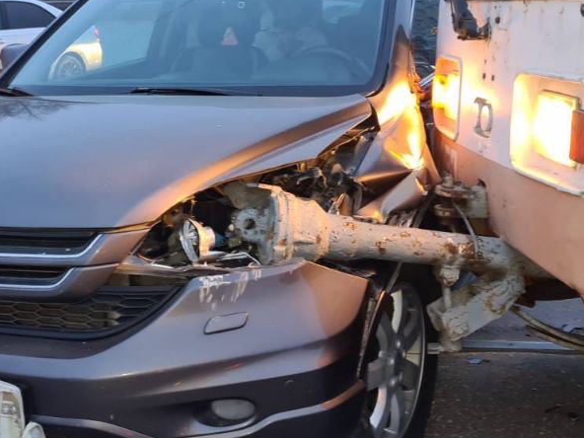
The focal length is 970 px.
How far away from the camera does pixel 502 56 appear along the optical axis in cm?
293

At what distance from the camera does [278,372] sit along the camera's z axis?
2.63 m

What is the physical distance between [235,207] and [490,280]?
939 mm

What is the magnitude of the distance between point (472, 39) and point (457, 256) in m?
0.71

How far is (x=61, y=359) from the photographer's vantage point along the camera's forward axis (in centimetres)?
262

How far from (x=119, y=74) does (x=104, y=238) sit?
1.51 m

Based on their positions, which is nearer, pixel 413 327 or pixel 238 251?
pixel 238 251

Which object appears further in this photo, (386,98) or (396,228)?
(386,98)

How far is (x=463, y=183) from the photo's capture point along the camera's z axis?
11.1 ft

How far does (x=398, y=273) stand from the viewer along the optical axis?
10.5 feet

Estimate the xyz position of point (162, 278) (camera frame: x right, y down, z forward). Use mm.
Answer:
(-363, 166, 2697)

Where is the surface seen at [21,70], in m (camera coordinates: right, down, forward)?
(-1.21, -0.66, 4.26)

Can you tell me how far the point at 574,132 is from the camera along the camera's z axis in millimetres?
2432

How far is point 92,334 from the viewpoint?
2.67 m

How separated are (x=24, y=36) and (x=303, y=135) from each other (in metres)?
12.1

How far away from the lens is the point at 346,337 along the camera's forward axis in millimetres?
2785

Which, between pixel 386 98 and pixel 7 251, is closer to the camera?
pixel 7 251

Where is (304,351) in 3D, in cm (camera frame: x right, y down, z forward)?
(3, 36, 267)

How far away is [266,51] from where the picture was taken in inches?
155

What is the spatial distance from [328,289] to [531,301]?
114 centimetres

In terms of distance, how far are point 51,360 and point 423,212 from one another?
1511mm
